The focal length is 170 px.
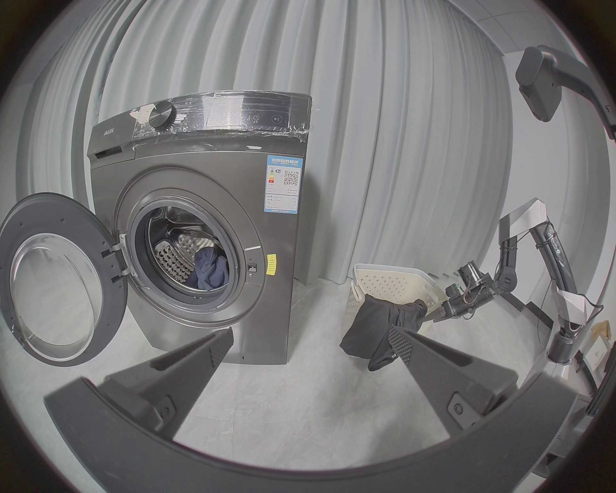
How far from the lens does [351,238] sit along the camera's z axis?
3.275ft

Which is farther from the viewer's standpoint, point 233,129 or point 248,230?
point 248,230

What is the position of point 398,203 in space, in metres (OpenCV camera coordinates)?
(0.591, -0.275, 0.990)

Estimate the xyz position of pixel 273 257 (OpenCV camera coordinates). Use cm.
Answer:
(-7.6, 2.6, 36.8)

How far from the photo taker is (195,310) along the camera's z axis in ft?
1.35

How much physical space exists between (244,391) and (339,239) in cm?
91.2

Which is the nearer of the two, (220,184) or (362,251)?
(220,184)

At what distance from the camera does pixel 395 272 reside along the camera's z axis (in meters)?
0.72

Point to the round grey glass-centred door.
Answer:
[55,278]

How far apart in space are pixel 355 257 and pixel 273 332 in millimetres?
811

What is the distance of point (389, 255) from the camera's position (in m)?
1.12

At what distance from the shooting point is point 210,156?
0.27m

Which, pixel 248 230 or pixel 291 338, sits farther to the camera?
pixel 291 338

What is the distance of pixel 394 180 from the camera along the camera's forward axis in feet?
2.92

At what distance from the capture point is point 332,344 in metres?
0.70

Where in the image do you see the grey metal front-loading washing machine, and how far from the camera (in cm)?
(212, 193), 30.3 cm

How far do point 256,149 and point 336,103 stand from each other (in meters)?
0.69

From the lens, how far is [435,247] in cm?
115.8

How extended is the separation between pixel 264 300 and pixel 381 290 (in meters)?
0.59

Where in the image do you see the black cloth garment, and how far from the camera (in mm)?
(378, 321), 476 mm
